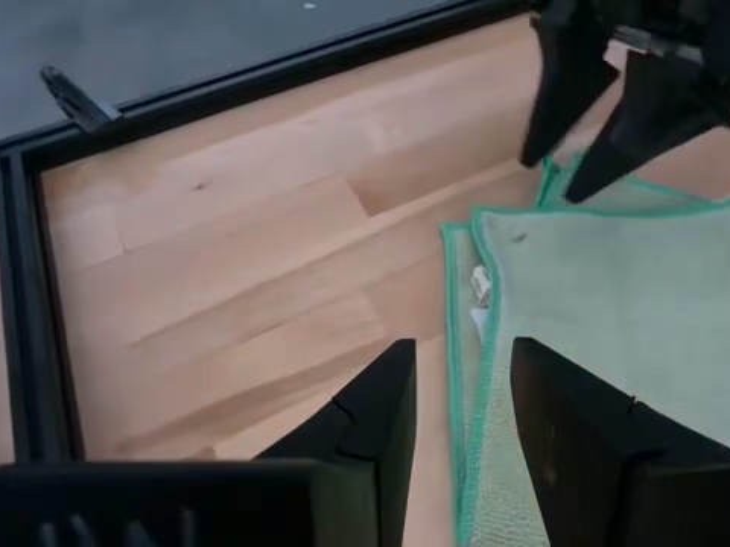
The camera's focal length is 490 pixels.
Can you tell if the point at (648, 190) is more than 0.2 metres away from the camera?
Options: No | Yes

Yes

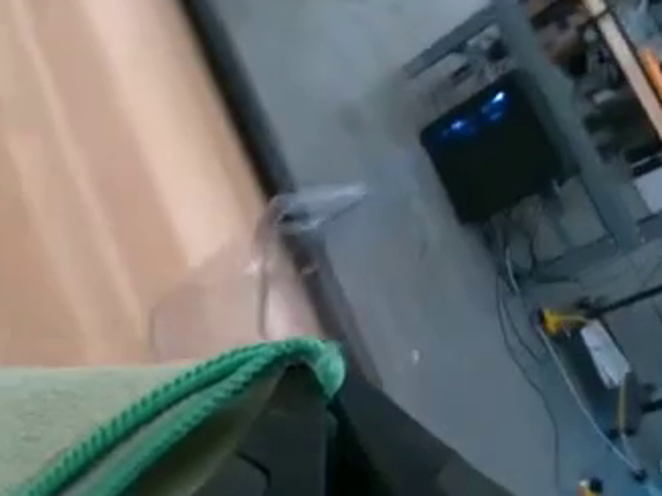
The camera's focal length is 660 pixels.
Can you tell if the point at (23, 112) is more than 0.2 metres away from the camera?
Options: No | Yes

Yes

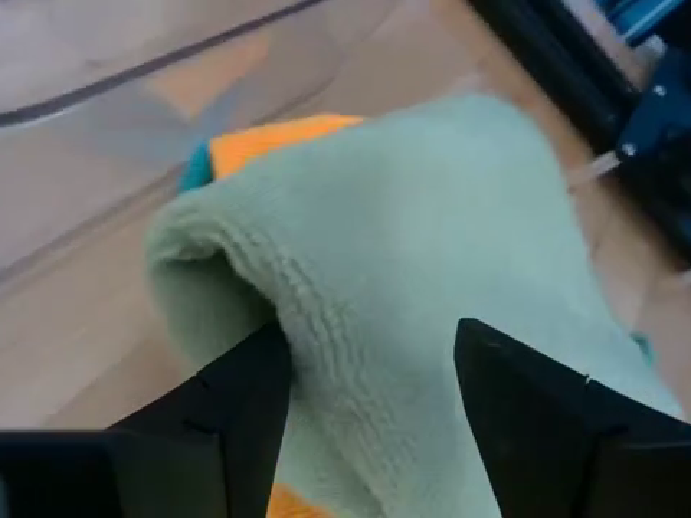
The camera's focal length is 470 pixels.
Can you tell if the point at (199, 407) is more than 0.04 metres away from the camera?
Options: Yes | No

Yes

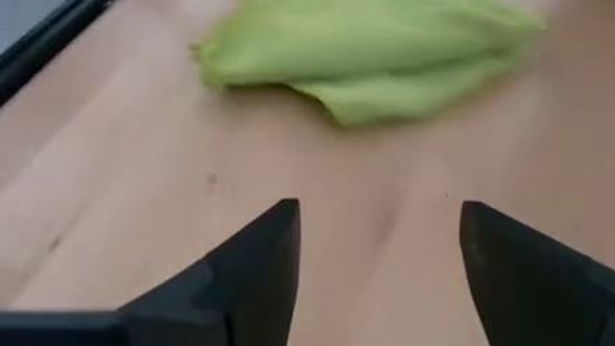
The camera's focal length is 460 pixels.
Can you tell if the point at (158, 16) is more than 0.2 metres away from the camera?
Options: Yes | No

Yes

